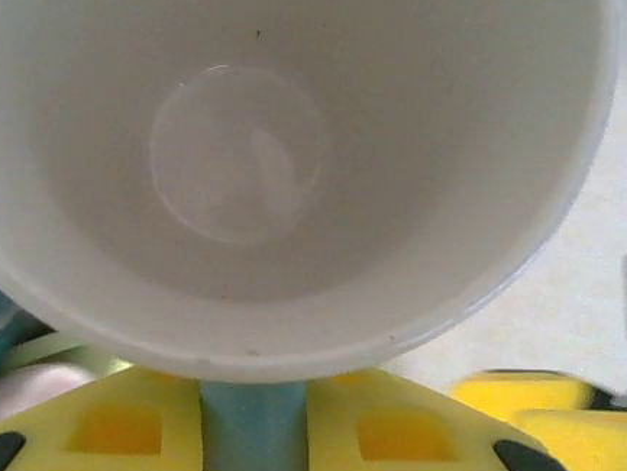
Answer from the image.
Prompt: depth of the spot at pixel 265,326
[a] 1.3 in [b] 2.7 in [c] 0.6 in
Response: [b] 2.7 in

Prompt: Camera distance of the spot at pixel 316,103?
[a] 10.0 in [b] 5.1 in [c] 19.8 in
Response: [b] 5.1 in

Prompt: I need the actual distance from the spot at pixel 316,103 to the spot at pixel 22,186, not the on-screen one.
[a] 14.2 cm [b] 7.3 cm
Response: [b] 7.3 cm

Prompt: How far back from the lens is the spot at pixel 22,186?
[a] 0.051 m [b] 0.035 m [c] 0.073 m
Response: [c] 0.073 m

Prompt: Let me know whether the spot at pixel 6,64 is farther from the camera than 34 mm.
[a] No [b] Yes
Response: [b] Yes

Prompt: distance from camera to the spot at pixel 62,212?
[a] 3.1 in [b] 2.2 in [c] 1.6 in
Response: [a] 3.1 in

